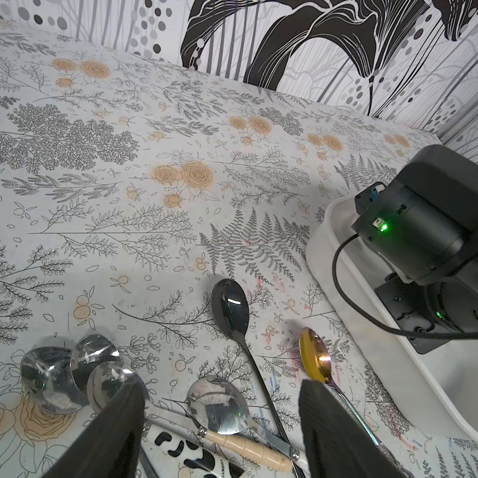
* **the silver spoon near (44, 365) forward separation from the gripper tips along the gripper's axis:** 7 centimetres
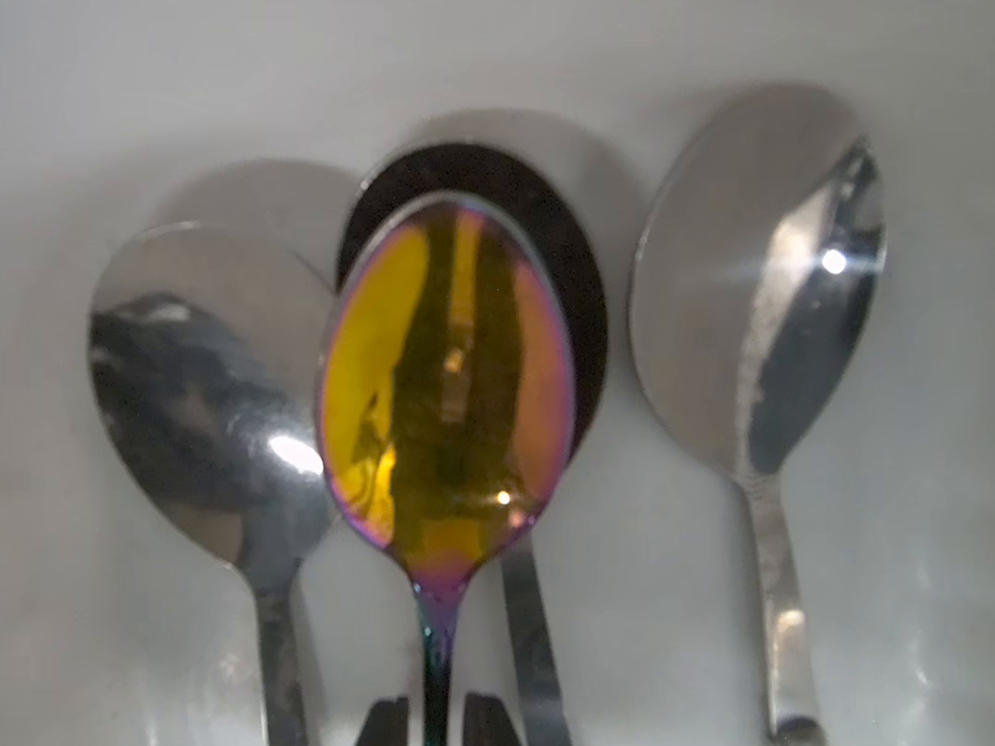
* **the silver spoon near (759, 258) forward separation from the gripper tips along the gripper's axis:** 2 centimetres
